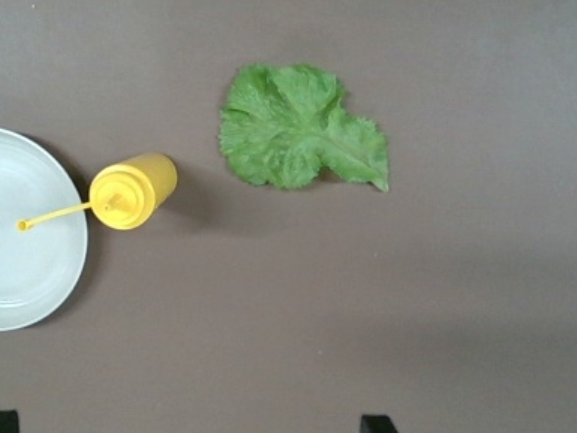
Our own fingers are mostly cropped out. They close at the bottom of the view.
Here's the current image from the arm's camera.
### Test item: indicate whether the green lettuce leaf is located left or right of the gripper.
right

### Please report the up or down distance, in the wrist camera image, between the gripper's pointing line and the green lettuce leaf. Roughly is fine.
up by 10 cm

### What is the forward (approach-axis) distance from the jaw tips to the green lettuce leaf? Roughly is fine.
38 cm

